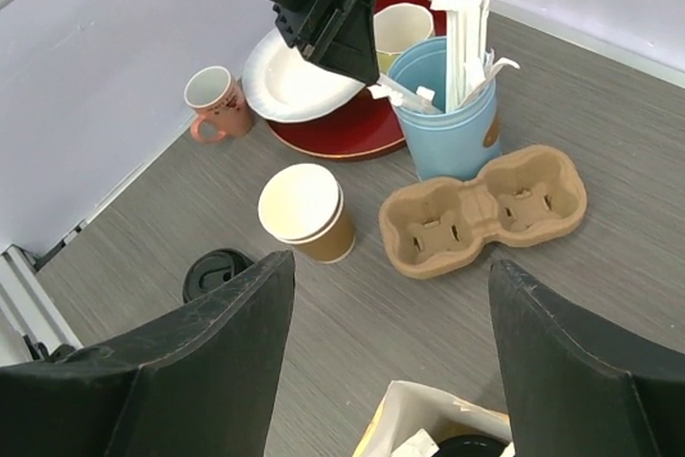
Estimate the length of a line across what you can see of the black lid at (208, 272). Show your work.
Real size ≈ 7.7 cm
Edge pixels: (183, 288), (241, 253)
Apparent size = √((241 - 183)² + (288 - 253)²) = 68 px
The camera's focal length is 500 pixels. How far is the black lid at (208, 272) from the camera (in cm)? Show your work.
Distance from the camera = focal length · real size / apparent size = 500 · 7.7 / 68 = 56.6 cm
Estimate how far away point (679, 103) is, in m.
0.593
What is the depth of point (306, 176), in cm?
53.4
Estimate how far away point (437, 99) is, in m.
0.567
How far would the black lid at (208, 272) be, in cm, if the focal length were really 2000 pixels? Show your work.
Distance from the camera = focal length · real size / apparent size = 2000 · 7.7 / 68 = 226.5 cm
